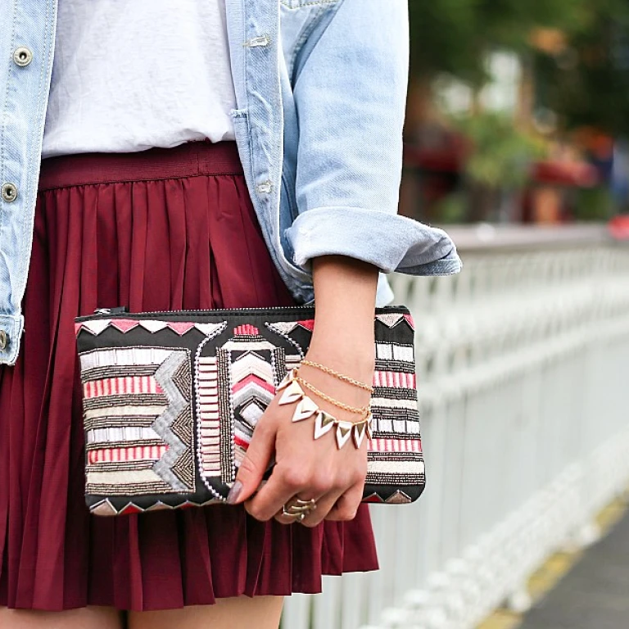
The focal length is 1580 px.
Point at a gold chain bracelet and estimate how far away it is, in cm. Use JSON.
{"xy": [322, 415], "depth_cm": 116.6}
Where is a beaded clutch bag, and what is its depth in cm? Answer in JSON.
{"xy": [220, 400], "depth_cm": 119.9}
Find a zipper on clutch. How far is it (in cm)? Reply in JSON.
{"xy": [214, 312], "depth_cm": 120.4}
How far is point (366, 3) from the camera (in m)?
1.279
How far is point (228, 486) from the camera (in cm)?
119.0
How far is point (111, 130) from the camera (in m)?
1.232
